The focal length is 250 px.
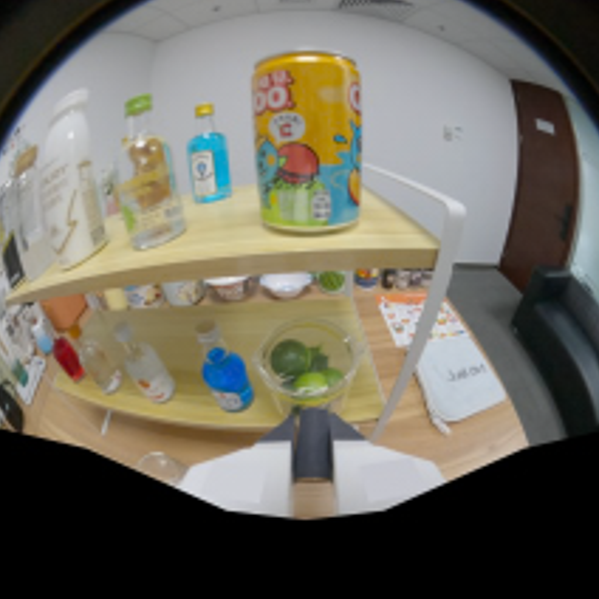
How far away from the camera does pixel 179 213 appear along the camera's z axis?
0.422 ft

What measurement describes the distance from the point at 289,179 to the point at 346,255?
0.140ft

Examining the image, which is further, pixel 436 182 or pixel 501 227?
pixel 501 227

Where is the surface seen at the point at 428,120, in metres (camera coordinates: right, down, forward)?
(1.042, -1.475, 1.390)

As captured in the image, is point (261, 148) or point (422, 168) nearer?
point (261, 148)

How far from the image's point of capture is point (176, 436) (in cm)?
33.2

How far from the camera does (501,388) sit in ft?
1.112

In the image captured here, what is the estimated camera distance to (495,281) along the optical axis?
1.974 m

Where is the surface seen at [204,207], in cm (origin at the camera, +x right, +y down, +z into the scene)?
(-8.0, -7.7, 18.7)

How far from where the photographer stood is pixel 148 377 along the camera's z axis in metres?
0.195

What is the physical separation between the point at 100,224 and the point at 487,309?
2.268 meters

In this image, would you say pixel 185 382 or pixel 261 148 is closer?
pixel 261 148

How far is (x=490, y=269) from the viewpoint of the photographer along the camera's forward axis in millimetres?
2162

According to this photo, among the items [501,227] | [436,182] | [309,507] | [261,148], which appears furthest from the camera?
[501,227]

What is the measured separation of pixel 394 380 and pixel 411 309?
229mm

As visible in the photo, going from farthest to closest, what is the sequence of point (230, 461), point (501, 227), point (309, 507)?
point (501, 227) → point (309, 507) → point (230, 461)

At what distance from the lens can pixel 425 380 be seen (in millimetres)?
386

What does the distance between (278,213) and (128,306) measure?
719 mm

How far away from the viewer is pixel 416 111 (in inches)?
53.48

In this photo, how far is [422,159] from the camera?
161.2 centimetres

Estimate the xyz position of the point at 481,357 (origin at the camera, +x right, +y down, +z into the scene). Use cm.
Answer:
(38.8, 12.5, 41.0)

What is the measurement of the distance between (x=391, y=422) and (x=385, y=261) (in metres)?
0.342

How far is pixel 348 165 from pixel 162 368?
0.783 ft
